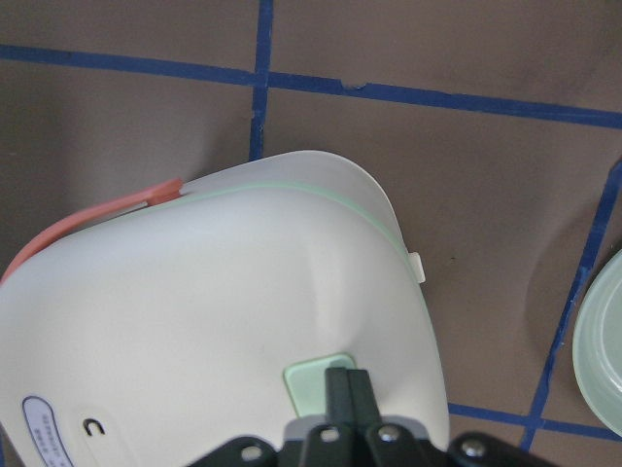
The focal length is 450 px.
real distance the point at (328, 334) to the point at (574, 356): 24.5 cm.
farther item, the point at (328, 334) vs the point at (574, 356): The point at (574, 356).
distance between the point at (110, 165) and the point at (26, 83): 8.2 cm.
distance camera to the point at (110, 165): 33.8 cm.
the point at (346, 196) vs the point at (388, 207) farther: The point at (388, 207).
